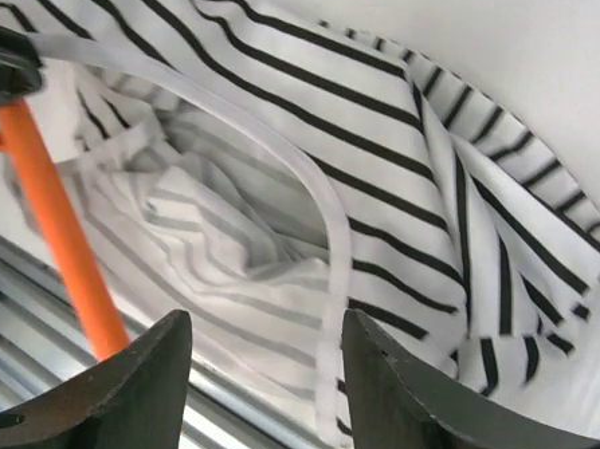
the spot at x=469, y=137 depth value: 28 cm.
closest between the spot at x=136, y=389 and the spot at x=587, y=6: The spot at x=136, y=389.
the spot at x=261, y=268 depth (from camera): 25 cm.
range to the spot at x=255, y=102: 27 cm.
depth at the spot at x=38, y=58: 20 cm.
